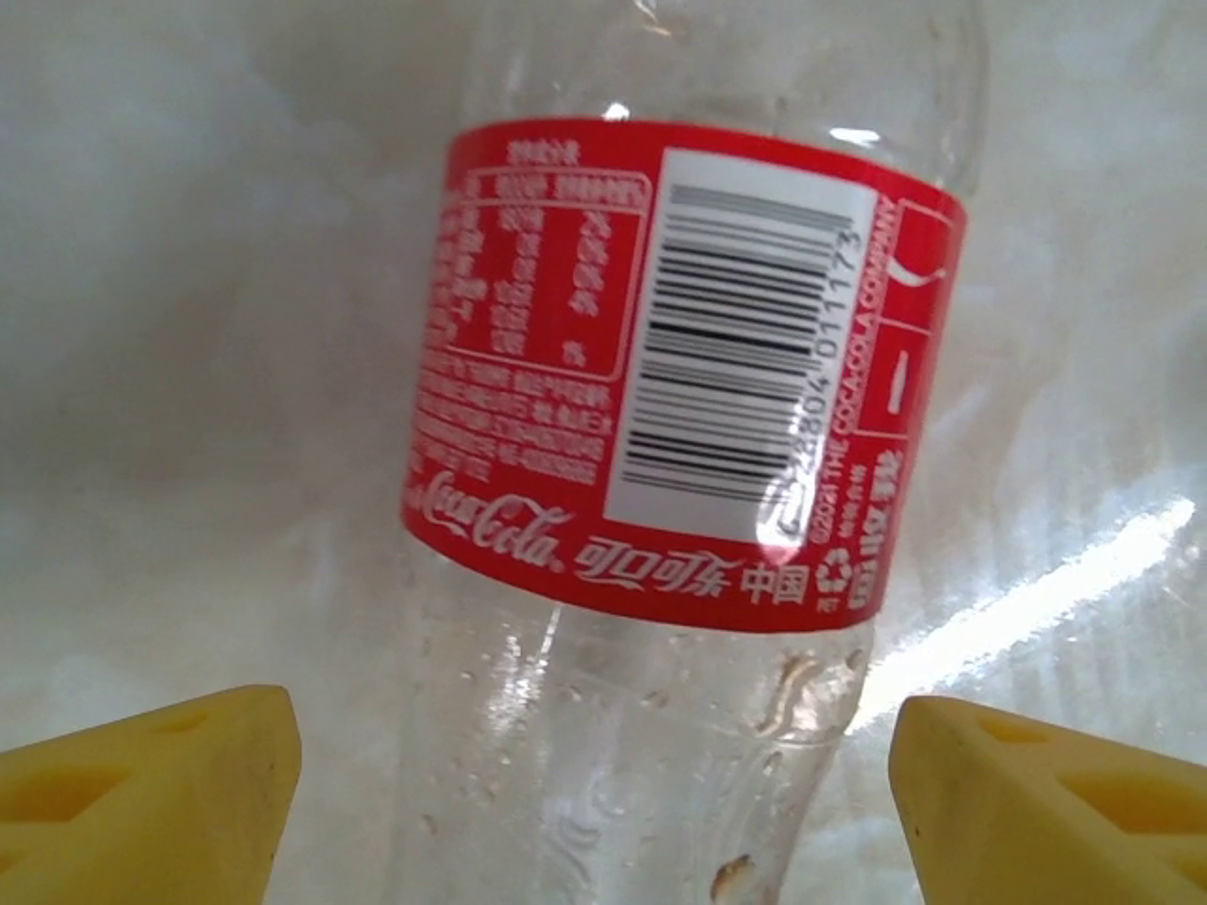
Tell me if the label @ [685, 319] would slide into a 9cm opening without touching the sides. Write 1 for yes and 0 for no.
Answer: 1
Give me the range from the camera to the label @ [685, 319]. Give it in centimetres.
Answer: The camera is separated from the label @ [685, 319] by 7cm.
